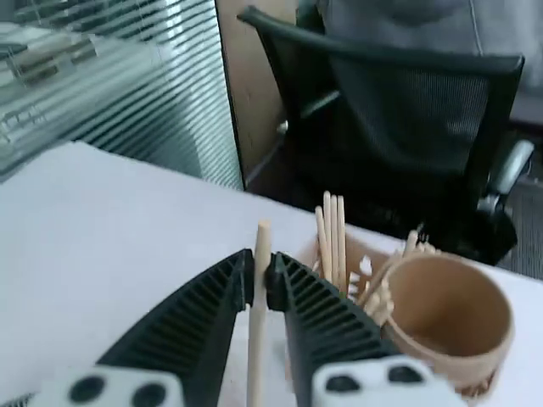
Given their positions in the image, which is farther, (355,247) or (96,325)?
(96,325)

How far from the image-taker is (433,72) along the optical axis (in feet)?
1.822

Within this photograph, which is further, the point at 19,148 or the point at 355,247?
the point at 19,148

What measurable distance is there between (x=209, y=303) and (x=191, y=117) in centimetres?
103.7

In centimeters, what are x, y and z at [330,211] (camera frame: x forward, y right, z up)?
(30.8, 4.1, -0.6)

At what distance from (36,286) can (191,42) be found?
0.751 m

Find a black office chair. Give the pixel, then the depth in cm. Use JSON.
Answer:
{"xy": [399, 110], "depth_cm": 69.3}

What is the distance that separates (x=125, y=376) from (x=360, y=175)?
2.701 ft

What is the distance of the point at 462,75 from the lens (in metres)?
0.534

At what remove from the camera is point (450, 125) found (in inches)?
25.30

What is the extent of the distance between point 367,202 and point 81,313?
2.101 ft

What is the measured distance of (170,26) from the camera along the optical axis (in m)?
0.942

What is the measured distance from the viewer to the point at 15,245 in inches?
20.79

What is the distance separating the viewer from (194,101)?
107.1cm

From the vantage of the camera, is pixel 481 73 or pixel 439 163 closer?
pixel 481 73

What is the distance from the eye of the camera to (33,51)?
27.56 inches

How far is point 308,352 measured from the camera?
0.088 meters

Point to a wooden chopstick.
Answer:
[257, 338]

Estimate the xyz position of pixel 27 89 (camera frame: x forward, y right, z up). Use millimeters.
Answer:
(715, -470, 214)
